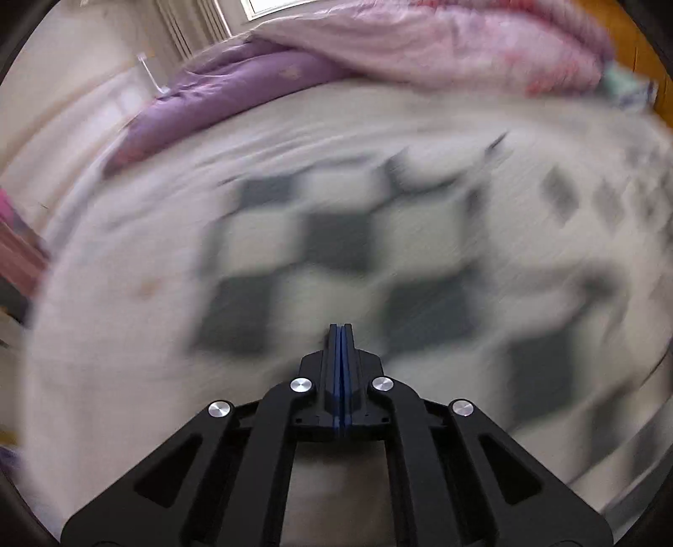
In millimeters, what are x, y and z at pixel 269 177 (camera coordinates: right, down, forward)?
(-63, -88, 225)

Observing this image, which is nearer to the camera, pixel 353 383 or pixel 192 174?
pixel 353 383

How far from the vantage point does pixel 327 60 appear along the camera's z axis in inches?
14.45

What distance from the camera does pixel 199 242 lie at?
211 mm

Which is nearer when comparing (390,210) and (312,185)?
(390,210)

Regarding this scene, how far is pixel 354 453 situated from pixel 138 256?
300mm

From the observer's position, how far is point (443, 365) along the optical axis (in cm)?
10.4

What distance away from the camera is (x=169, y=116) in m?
0.415

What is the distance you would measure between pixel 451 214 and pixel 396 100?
236 millimetres

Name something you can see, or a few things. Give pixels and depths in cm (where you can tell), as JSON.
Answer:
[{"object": "purple quilt", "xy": [235, 92], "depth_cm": 38.9}, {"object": "bed", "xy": [117, 336]}, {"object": "checked garment", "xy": [336, 248], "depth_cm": 15.3}]

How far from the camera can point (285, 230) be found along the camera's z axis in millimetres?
175

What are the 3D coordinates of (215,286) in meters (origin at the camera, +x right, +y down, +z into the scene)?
(-0.087, 0.010, 0.170)

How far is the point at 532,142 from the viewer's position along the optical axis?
7.10 inches

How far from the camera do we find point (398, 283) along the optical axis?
0.131 m

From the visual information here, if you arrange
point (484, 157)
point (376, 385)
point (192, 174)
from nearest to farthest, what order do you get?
point (376, 385) < point (484, 157) < point (192, 174)

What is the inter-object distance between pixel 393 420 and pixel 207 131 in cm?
56.4

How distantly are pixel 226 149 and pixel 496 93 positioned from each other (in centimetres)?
42.0

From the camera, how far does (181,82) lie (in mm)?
635
